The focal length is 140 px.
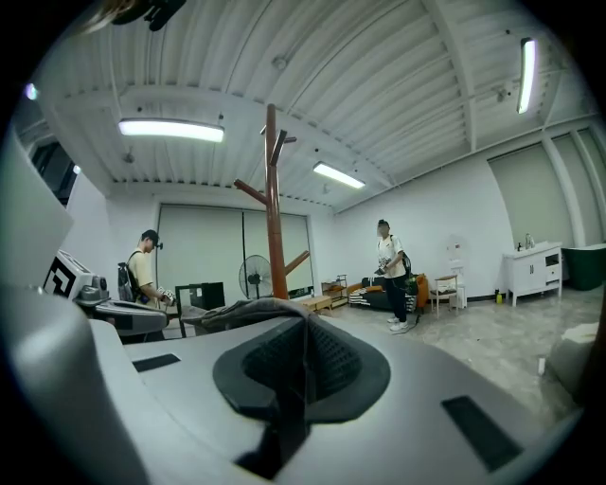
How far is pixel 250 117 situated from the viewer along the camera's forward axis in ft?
5.60

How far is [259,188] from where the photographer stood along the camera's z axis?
152.05 inches

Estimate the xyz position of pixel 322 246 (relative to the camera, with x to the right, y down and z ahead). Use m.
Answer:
(0.702, 0.161, 5.267)

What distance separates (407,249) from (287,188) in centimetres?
391.8

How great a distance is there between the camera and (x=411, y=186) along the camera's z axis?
3.37 meters

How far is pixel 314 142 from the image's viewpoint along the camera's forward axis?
217.1 centimetres

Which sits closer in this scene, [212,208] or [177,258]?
[177,258]

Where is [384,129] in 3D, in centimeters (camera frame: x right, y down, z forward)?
(151.9, -211.2, 204.9)

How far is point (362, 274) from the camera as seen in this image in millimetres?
4876

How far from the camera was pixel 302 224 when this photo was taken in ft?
17.32

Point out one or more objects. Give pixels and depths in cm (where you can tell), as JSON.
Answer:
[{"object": "stand", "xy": [276, 208], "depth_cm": 38.5}, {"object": "grey fabric", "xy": [240, 310]}]

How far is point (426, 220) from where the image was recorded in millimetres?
3104

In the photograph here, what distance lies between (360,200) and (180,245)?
5.59 m

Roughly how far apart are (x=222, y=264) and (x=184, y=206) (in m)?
1.90

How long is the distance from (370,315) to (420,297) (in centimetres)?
136.2

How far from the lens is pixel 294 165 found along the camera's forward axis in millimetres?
3050

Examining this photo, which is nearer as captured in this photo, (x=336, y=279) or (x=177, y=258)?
(x=177, y=258)

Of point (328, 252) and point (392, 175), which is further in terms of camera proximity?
point (328, 252)
